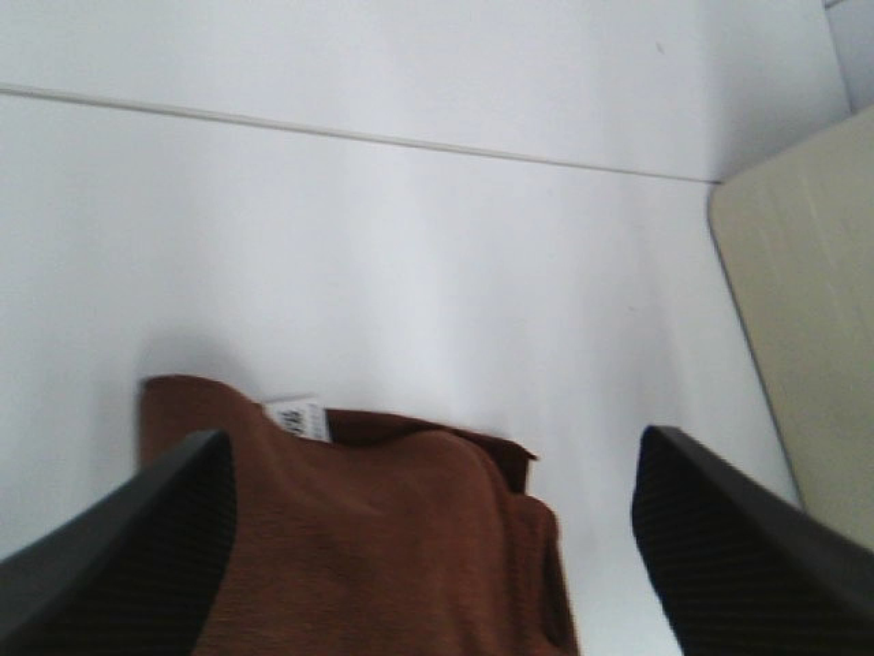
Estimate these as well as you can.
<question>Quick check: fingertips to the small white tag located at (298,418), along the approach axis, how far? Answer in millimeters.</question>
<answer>132 millimeters.</answer>
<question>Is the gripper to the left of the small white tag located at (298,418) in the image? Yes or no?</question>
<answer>No.</answer>
